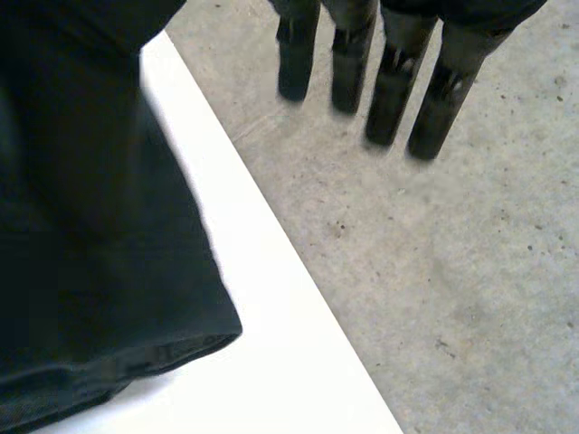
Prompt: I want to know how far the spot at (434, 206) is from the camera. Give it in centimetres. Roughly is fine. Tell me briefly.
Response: The spot at (434, 206) is at a depth of 47 centimetres.

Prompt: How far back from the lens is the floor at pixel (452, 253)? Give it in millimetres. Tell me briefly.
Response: From where the picture was taken, the floor at pixel (452, 253) is about 465 millimetres away.

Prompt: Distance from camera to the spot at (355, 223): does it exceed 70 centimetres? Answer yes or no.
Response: No.

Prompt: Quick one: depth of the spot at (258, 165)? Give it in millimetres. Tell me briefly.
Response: The spot at (258, 165) has a depth from the camera of 554 millimetres.

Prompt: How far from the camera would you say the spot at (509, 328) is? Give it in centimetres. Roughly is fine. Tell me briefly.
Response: The z-distance from the camera to the spot at (509, 328) is 44 centimetres.

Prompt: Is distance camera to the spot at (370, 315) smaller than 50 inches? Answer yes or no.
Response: Yes.

